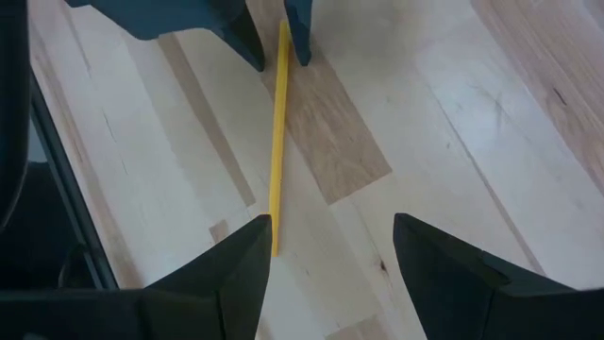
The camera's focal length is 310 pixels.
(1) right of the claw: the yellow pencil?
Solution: no
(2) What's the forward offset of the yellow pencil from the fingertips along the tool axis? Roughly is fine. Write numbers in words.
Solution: four inches
